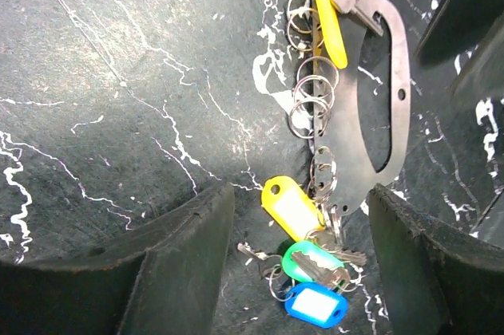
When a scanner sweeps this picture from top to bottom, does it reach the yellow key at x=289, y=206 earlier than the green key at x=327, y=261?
Yes.

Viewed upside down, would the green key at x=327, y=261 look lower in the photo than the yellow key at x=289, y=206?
No.

